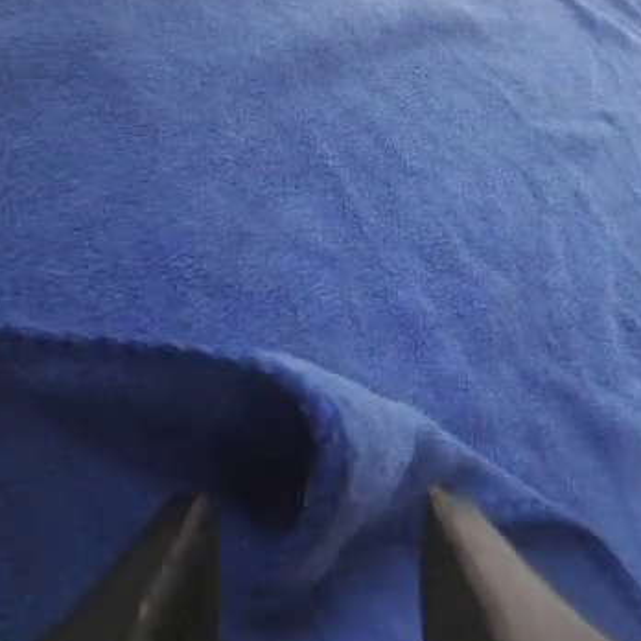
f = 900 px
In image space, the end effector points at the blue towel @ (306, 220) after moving up.
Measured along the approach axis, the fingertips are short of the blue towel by 0.12 m.
